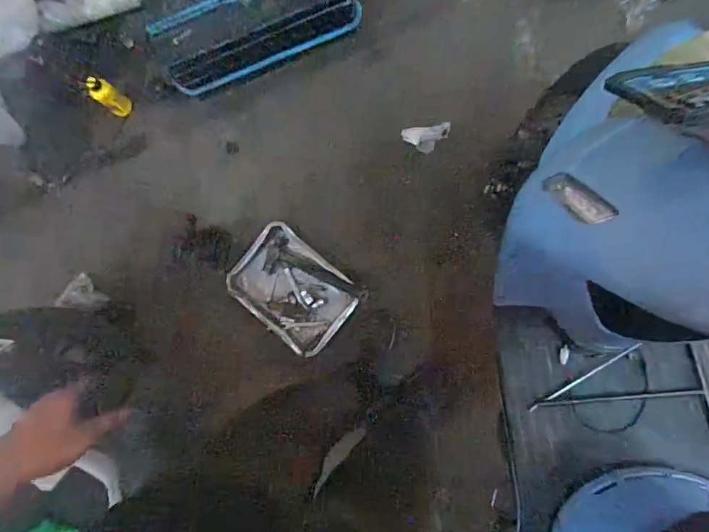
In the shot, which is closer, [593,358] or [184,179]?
[593,358]

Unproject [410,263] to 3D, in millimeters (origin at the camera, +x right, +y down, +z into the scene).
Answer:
(156, -7, 1160)

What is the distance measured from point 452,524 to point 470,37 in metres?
1.230

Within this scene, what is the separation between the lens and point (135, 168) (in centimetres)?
131.1

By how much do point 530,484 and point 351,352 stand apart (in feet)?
1.735

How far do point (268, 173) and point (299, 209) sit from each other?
0.468ft

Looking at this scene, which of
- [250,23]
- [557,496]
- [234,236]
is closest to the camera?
[557,496]

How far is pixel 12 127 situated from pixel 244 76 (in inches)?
29.09

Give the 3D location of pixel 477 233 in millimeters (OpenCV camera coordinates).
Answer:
(309, -81, 1048)

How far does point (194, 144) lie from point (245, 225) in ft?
0.991

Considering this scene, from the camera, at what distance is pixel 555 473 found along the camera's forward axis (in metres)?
0.785

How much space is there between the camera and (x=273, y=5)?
1055mm

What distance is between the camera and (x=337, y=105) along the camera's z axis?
3.953 feet

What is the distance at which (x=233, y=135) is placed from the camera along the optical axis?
1237 millimetres

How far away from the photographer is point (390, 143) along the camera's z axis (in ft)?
3.978

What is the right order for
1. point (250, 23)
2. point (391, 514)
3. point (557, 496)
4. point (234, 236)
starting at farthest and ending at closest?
1. point (234, 236)
2. point (250, 23)
3. point (391, 514)
4. point (557, 496)

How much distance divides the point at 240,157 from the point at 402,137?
0.485 metres

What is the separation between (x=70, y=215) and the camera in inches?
53.87

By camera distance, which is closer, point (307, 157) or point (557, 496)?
point (557, 496)

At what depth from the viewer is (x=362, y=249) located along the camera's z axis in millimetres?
1210

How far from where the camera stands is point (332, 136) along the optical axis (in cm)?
123.1

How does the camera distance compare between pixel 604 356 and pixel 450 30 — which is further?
pixel 450 30

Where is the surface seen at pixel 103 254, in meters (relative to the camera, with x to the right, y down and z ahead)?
(-0.804, -0.036, 1.334)
